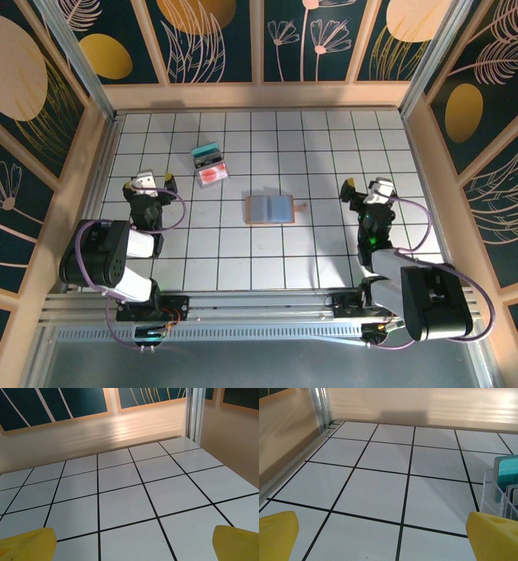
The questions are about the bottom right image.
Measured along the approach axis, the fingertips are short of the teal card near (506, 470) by 10.3 centimetres.
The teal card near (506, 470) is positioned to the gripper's right.
